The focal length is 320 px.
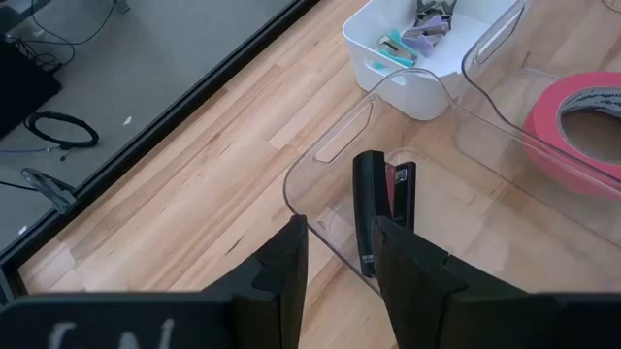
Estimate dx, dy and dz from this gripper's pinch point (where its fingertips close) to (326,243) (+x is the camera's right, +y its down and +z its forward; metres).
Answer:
(0.004, 0.049, 0.215)

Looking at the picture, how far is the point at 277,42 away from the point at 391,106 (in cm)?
22.1

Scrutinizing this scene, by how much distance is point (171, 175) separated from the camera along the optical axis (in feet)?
1.357

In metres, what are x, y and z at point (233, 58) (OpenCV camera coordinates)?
(-0.120, -0.179, 0.471)

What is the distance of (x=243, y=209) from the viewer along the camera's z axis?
0.370 meters

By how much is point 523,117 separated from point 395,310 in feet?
1.173

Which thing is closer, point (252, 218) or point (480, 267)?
point (480, 267)

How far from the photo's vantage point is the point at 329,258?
324 millimetres

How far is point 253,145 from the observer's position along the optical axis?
409mm

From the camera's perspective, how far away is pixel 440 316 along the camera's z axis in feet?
0.201

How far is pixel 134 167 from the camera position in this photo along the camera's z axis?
0.433 meters

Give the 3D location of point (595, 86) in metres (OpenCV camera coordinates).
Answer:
(0.262, -0.085, 0.289)

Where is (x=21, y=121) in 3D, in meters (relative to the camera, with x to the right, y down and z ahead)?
(-1.870, -0.361, 1.997)

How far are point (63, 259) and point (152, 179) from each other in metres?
0.142

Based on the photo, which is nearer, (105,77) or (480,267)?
(480,267)

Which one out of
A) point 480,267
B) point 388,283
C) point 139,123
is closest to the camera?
point 388,283

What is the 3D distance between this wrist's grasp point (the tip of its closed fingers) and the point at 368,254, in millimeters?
184

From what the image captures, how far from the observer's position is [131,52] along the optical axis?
2138 mm

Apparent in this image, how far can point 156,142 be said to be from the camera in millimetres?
443

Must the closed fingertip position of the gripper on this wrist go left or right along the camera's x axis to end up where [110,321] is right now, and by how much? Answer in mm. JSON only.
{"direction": "left", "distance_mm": 33}

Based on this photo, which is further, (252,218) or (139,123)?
(139,123)

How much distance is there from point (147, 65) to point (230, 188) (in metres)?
2.059

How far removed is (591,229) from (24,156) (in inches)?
97.30

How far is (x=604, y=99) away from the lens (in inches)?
11.69

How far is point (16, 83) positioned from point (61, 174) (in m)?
0.795

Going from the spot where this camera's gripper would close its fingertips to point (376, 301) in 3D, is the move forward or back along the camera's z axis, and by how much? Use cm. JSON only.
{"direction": "forward", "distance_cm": 18.7}

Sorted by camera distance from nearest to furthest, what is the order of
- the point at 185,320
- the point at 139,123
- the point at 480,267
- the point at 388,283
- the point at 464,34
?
the point at 185,320 → the point at 388,283 → the point at 480,267 → the point at 464,34 → the point at 139,123
